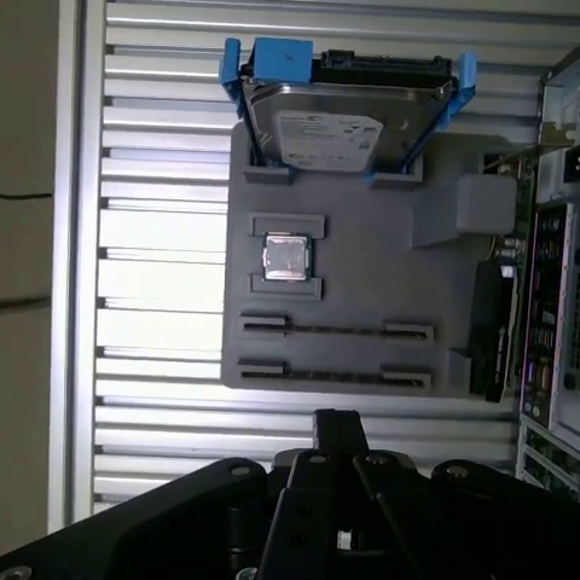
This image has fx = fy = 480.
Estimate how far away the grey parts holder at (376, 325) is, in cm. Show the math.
Real size ≈ 16.1 cm
Opposite edges: (356, 393), (368, 183)
Size in the image = √((368 − 356)² + (393 − 183)²) = 210 px
Depth = focal length × real size ÷ size in the image = 480 × 16.1 ÷ 210 = 36.8 cm
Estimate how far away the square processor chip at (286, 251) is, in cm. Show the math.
Real size ≈ 3.5 cm
Opposite edges: (286, 233), (286, 280)
Size in the image = 280 − 233 = 47 px
Depth = focal length × real size ÷ size in the image = 480 × 3.5 ÷ 47 = 35.7 cm
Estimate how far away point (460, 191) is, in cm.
23.5
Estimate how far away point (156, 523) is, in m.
0.089
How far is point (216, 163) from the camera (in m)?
0.371
